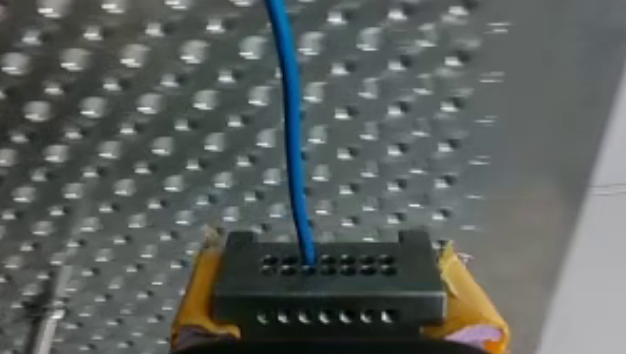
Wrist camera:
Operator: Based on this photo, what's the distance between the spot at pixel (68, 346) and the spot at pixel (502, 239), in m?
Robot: Around 0.226 metres, point to point.
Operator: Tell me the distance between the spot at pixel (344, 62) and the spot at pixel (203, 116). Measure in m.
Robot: My estimate is 0.056 metres.
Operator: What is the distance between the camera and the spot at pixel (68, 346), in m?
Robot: I'd say 0.332 metres.
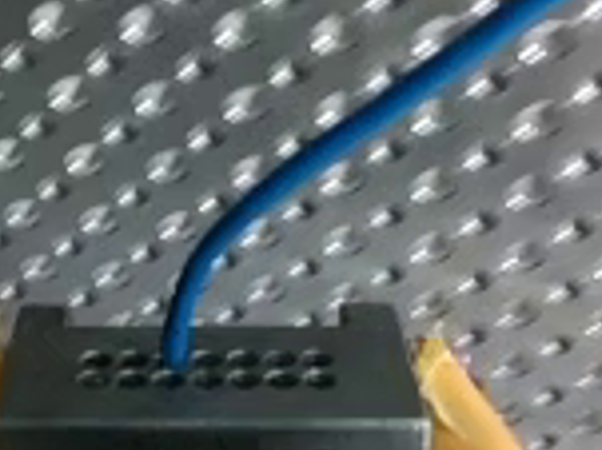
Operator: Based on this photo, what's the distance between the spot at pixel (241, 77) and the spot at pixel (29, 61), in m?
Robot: Around 0.048 metres, point to point.
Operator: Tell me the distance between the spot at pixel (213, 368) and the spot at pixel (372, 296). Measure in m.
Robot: My estimate is 0.179 metres.
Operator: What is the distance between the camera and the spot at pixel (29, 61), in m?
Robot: I'd say 0.261 metres.
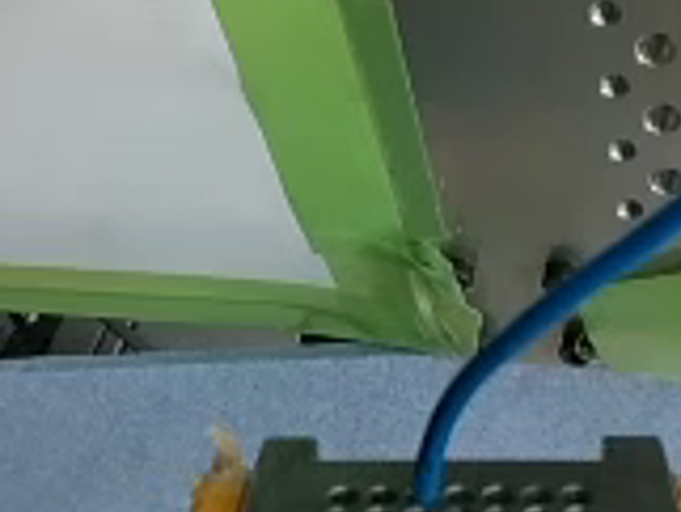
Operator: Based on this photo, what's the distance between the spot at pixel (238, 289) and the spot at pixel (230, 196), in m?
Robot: Around 0.047 metres, point to point.
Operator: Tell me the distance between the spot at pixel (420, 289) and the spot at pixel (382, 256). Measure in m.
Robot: My estimate is 0.015 metres.
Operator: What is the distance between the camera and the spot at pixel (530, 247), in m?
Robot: I'd say 0.345 metres.
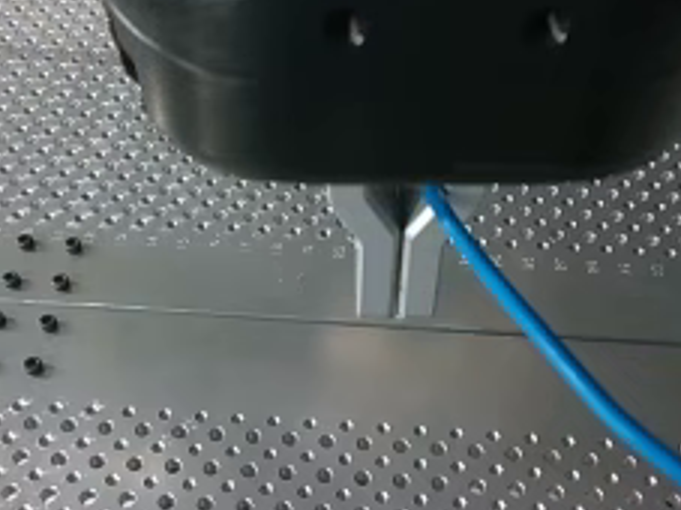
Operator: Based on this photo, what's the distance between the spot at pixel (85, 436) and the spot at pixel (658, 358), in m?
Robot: Around 0.327 metres, point to point.
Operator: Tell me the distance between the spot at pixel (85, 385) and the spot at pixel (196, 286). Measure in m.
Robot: My estimate is 0.090 metres.
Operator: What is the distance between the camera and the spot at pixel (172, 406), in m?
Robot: I'd say 0.503 metres.
